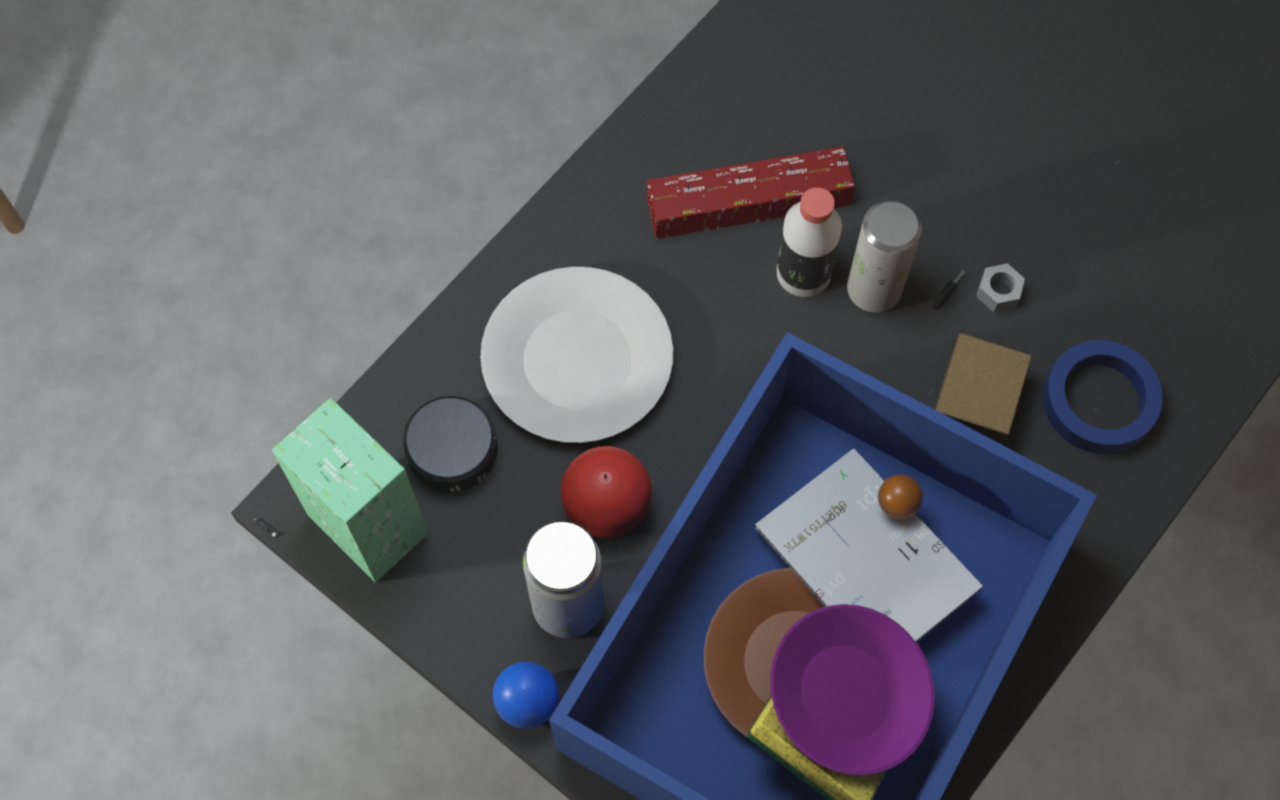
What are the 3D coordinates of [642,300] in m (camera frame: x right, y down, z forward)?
(0.002, -0.095, 1.644)

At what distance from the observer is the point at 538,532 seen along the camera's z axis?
1.417 metres

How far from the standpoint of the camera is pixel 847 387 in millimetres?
1521

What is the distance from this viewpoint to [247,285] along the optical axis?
2624 millimetres

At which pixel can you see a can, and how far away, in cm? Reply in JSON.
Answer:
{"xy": [883, 255], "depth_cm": 154.6}

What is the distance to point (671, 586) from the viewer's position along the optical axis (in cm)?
155.0

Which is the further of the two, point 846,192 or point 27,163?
point 27,163

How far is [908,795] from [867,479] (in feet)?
0.924

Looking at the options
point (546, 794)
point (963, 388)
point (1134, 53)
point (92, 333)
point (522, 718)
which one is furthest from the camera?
point (92, 333)

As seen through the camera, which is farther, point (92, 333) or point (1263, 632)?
point (92, 333)

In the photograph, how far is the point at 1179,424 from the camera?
1613mm

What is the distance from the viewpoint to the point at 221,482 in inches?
98.49

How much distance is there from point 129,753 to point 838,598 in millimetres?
1248

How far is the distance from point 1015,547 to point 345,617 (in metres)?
1.159

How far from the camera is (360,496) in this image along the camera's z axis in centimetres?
140.5

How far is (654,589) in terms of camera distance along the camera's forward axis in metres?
1.484

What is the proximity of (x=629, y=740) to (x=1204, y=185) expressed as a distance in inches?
31.34

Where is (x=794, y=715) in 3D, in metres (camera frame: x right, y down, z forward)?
(0.128, 0.262, 1.427)
